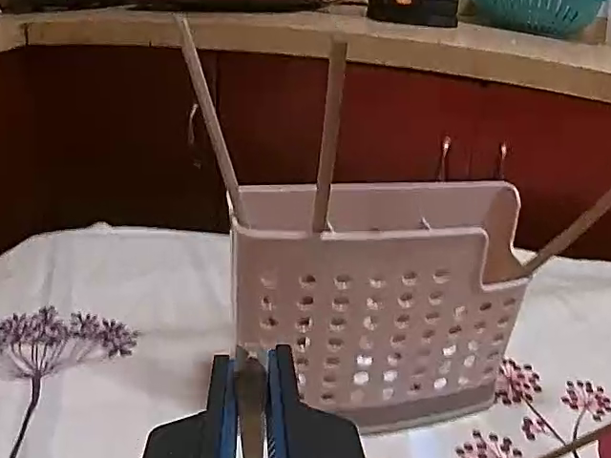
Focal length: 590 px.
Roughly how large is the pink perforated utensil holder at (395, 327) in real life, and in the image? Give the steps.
Actual size ≈ 15.6 cm
Edges: (378, 184), (383, 429)
Size in pixels = √((383 − 378)² + (429 − 184)²) = 245 px
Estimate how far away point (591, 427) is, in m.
0.347
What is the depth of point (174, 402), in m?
0.383
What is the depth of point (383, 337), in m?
0.325
